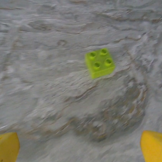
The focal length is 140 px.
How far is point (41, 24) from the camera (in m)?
0.232
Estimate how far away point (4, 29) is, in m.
0.228
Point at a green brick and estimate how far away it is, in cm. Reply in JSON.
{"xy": [100, 63], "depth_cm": 18.2}
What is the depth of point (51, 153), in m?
0.164
